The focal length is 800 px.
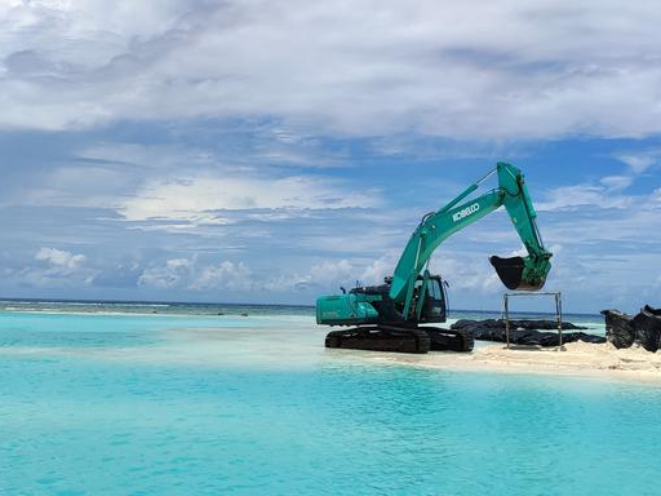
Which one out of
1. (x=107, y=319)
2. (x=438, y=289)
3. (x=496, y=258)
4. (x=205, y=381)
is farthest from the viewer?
(x=107, y=319)

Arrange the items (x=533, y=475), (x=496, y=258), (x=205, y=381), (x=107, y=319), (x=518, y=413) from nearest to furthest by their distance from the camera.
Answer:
(x=533, y=475) < (x=518, y=413) < (x=205, y=381) < (x=496, y=258) < (x=107, y=319)

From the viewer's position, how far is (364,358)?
85.4 feet

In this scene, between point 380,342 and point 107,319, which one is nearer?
point 380,342

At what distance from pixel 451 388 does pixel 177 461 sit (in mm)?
9397

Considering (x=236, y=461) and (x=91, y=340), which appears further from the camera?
(x=91, y=340)

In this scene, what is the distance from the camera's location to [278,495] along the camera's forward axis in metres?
8.59

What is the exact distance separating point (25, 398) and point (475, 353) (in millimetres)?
16845

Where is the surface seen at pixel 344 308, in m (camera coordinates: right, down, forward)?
(0.51, 2.23, 29.64)

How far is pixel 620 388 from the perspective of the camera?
61.2 feet

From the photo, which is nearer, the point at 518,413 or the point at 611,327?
the point at 518,413

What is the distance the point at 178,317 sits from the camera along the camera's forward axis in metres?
78.9

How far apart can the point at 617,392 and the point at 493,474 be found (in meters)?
9.35

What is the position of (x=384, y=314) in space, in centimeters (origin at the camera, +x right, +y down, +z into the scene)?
(198, 245, 2943)

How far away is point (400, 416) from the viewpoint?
45.5 ft

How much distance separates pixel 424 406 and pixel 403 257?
46.5 feet

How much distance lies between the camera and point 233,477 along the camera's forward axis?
30.5ft

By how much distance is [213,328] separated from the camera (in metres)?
51.1

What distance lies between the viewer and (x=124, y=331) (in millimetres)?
44301

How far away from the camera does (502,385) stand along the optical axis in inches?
742

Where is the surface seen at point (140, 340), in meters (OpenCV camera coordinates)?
(-8.43, 4.09, 35.39)

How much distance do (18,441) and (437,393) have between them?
355 inches

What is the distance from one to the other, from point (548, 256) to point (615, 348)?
5324 mm
